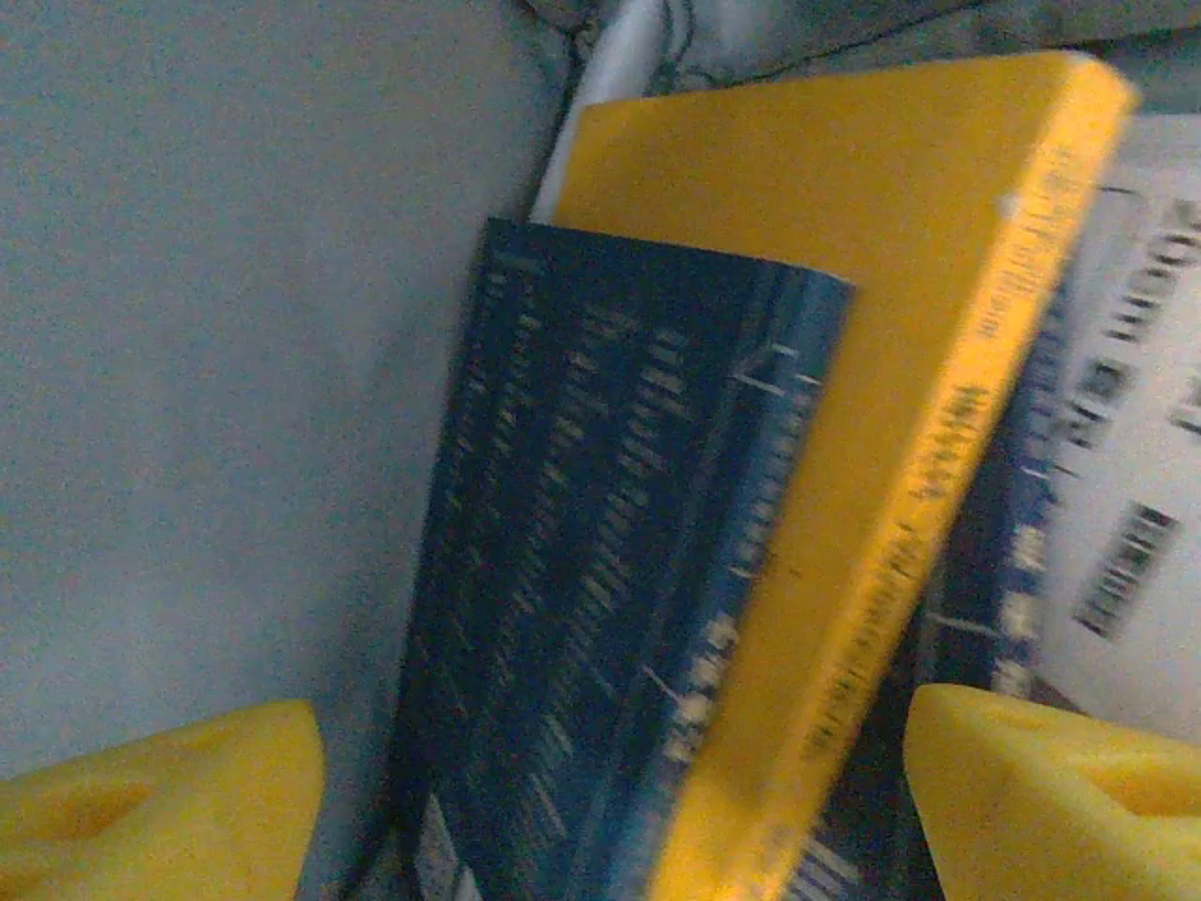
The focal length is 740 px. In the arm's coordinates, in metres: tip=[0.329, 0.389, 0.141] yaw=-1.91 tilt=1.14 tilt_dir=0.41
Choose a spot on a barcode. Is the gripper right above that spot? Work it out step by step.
Barcode: at (1126, 573)
Where the gripper would land: (762, 717)
Gap right in the image ≈ 0.039 m
Gap up in the image ≈ 0.020 m
Image right, in the arm's axes = (cos(yaw), sin(yaw)) = (cos(-1.91), sin(-1.91)) = (-0.333, -0.943)
Image up, in the arm's axes = (-sin(yaw), cos(yaw)) = (0.943, -0.333)
Move = gap right × image right + gap up × image up = 0.039 × (-0.333, -0.943) + 0.020 × (0.943, -0.333) = (0.006, -0.043) m
New position = tip + move = (0.329, 0.389) + (0.006, -0.043) = (0.335, 0.346) m
Length of the move = √(0.006² + (-0.043)²) = 0.043 m
Lined up (within 0.02 m)? 0.043 ≥ 0.02, so no
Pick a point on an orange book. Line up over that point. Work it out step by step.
Orange book: at (882, 338)
Where the gripper would land: (762, 717)
Gap right in the image ≈ 0.028 m
Gap up in the image ≈ 0.050 m
Image right, in the arm's axes = (cos(yaw), sin(yaw)) = (cos(-1.91), sin(-1.91)) = (-0.333, -0.943)
Image up, in the arm's axes = (-sin(yaw), cos(yaw)) = (0.943, -0.333)
Move = gap right × image right + gap up × image up = 0.028 × (-0.333, -0.943) + 0.050 × (0.943, -0.333) = (0.038, -0.043) m
New position = tip + move = (0.329, 0.389) + (0.038, -0.043) = (0.367, 0.346) m
Length of the move = √(0.038² + (-0.043)²) = 0.057 m
Lined up already (within 0.02 m)? 0.057 ≥ 0.02, so no
